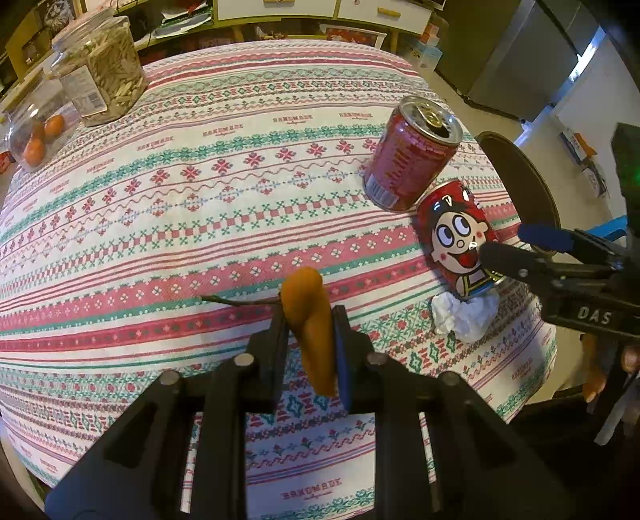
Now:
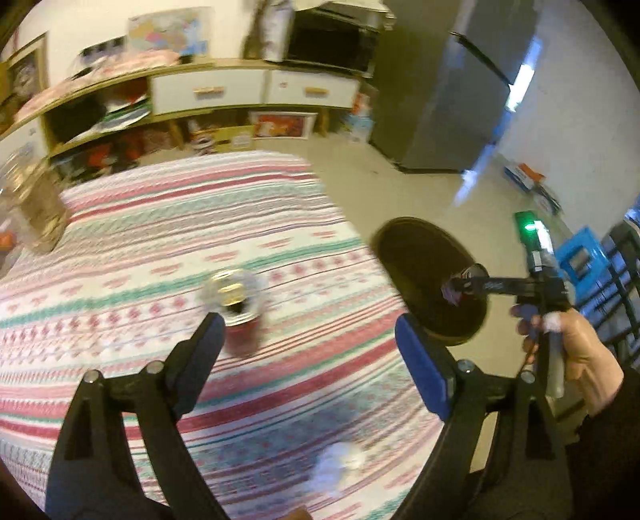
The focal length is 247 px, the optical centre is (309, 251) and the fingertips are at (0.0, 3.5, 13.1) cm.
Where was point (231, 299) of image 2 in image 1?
[433, 120]
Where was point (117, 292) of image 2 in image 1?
[226, 140]
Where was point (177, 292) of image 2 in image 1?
[312, 139]
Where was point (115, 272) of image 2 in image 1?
[221, 121]
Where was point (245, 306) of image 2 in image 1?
[446, 133]
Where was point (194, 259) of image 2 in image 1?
[326, 113]
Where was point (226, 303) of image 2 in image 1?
[433, 123]
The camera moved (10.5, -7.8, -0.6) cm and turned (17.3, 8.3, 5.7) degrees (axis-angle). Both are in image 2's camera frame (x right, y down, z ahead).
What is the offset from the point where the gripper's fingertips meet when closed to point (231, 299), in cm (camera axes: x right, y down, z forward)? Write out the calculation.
Same point in image 1: (433, 120)
Lens distortion: too large to triangulate
Depth ≈ 16.2 cm
Right of the camera ≈ -5.4 cm
Down from the camera ≈ 3.4 cm
Offset = (right, down, depth) − fingertips = (-5.4, 3.4, 16.2) − (0.0, 3.5, 13.1) = (-5.4, -0.1, 3.1) cm
Would closing now pinch that exact spot? no
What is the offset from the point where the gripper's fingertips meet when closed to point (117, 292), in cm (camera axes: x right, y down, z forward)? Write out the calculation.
Same point in image 1: (226, 140)
Lens distortion: too large to triangulate
Depth ≈ 21.5 cm
Right of the camera ≈ -21.7 cm
Down from the camera ≈ 4.7 cm
Offset = (right, down, depth) − fingertips = (-21.7, 4.7, 21.5) − (0.0, 3.5, 13.1) = (-21.7, 1.2, 8.4) cm
Would closing now pinch that exact spot? no
